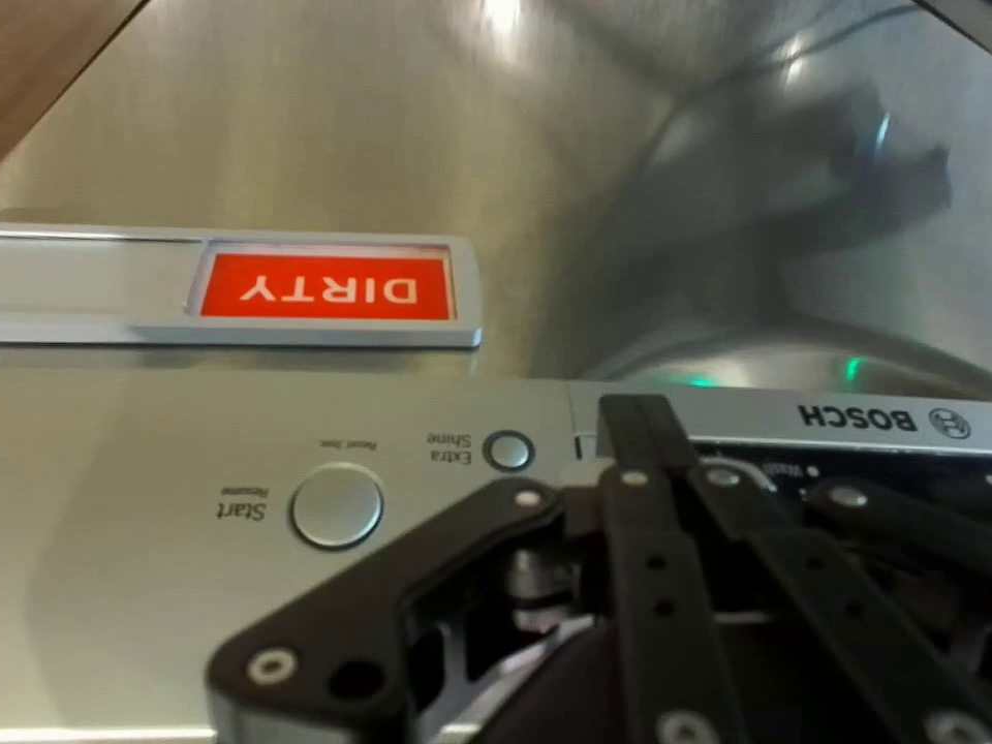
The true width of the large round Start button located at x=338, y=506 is 0.022 m.
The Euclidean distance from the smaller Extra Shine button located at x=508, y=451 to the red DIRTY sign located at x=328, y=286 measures 0.089 m.
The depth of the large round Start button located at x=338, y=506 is 0.179 m.
